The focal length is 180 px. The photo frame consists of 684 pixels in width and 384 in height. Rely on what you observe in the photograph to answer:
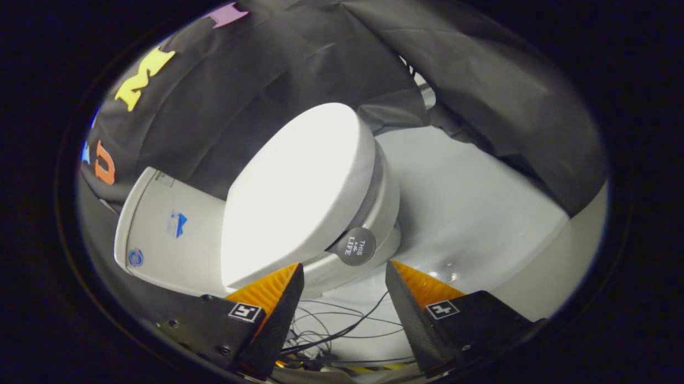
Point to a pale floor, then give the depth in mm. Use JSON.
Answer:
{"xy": [474, 214], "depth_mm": 447}

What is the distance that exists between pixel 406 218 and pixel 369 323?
16.32 inches

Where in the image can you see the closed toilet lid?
(296, 187)

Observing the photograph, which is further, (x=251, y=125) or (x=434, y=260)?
(x=251, y=125)

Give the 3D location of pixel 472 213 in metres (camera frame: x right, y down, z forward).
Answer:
(0.414, 0.078, 0.452)

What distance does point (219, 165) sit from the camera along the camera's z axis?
80.7cm

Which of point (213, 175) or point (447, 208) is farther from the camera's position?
point (213, 175)

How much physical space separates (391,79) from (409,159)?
443 millimetres

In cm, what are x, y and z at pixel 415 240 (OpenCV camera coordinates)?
(22.8, 17.3, 50.0)

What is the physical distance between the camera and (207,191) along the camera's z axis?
856 millimetres

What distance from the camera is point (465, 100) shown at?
36.2cm

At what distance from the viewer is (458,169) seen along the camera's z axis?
1.864 ft

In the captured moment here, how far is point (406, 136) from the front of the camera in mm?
806

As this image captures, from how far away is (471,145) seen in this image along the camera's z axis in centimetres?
59.2

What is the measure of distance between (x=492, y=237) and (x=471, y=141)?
46.2cm

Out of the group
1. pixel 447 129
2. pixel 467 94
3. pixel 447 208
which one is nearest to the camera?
pixel 467 94

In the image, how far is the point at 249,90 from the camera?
0.621 meters

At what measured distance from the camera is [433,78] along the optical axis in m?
0.395

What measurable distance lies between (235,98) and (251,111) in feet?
0.410
